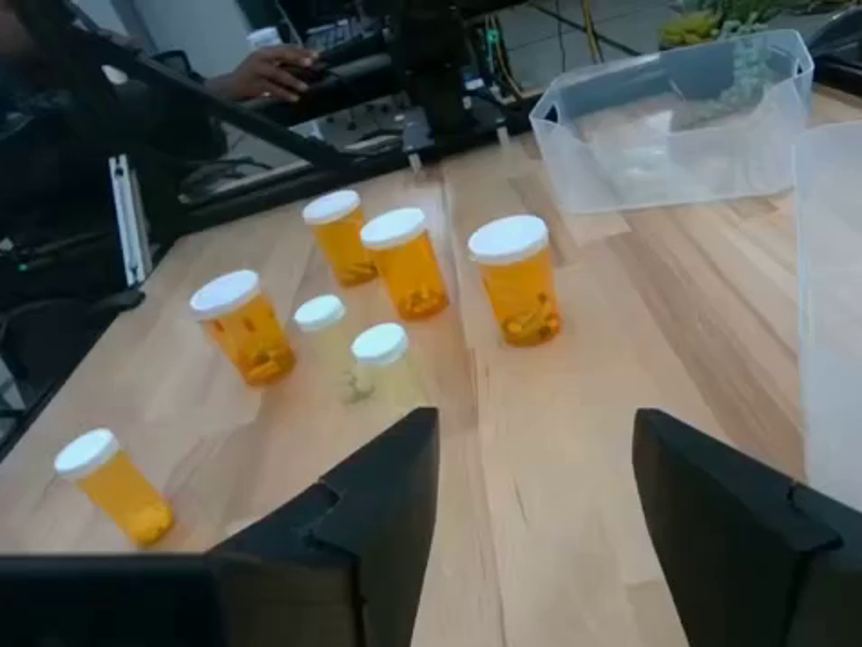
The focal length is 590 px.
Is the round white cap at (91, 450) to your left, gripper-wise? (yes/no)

Yes

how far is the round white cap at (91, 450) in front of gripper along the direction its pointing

~0.142 meters

